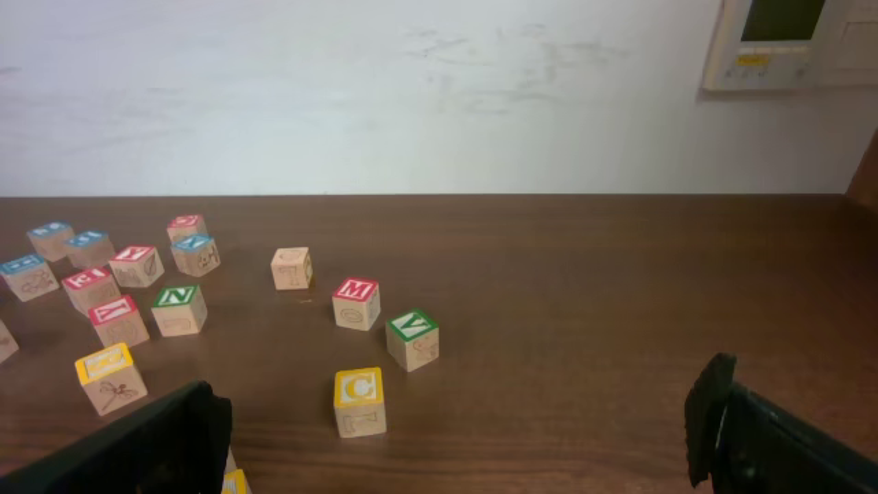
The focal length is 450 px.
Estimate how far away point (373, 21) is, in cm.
52.0
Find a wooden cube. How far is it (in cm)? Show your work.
Pixel: (358, 297)
Edge pixels: (356, 279), (356, 328)
Apparent size = 328 − 279 = 49 px
True size ≈ 4.2 cm
Distance from the camera = focal length × true size / apparent size = 450 × 4.2 / 49 = 38.6 cm
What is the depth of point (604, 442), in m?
0.281
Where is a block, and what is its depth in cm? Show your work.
Pixel: (361, 419)
Edge pixels: (355, 369), (362, 435)
Apparent size = √((362 − 355)² + (435 − 369)²) = 66 px
True size ≈ 4.1 cm
Distance from the camera = focal length × true size / apparent size = 450 × 4.1 / 66 = 28.0 cm
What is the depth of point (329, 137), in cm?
58.9
